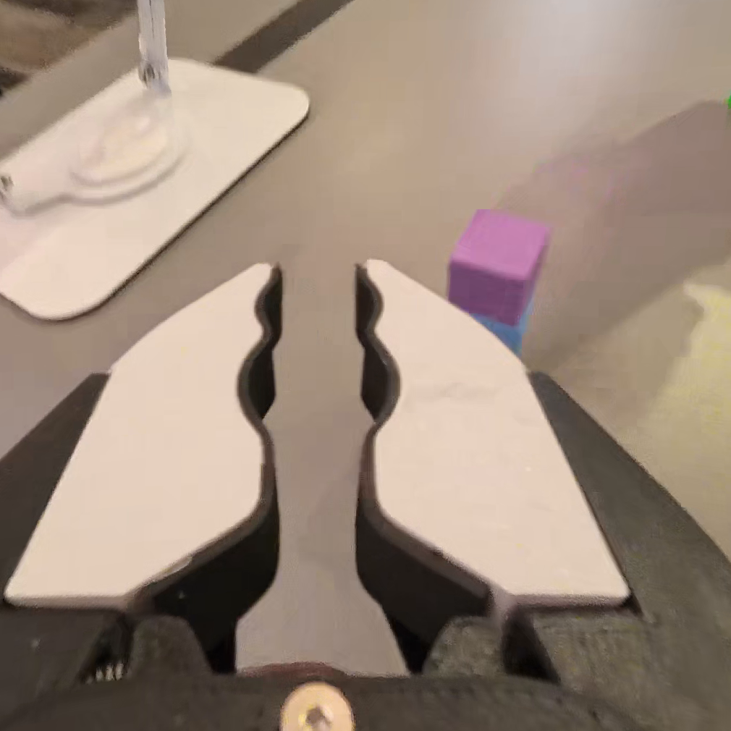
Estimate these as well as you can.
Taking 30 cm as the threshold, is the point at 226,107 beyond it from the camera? yes
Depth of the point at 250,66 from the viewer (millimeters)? 415 mm
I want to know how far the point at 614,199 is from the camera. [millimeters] 300 mm
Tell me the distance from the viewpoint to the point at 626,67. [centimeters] 36.5 cm
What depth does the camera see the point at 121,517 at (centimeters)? 7.0 cm
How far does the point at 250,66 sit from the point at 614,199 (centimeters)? 28.0 cm
